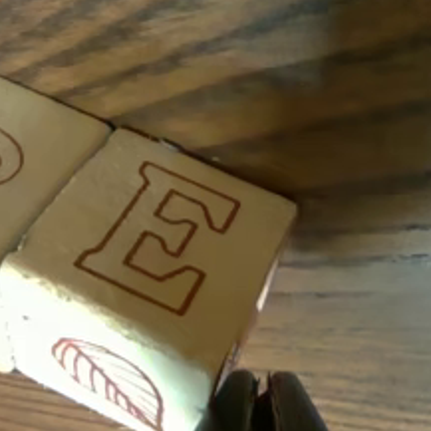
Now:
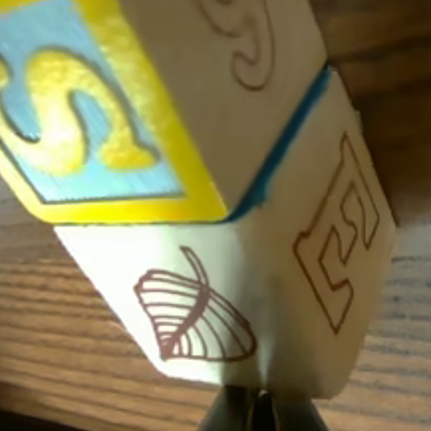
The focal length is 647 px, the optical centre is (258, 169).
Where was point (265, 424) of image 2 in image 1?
on the gripper
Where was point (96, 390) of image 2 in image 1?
out of view
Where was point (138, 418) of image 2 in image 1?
out of view
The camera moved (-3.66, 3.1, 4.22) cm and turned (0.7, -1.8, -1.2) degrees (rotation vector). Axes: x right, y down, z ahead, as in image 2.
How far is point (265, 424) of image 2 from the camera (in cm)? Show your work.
Same point in image 1: it moves with the camera, so can't triangulate
Depth ≈ 7.8 cm
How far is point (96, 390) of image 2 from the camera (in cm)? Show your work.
Same point in image 1: out of view, so can't triangulate
Depth ≈ 19.4 cm
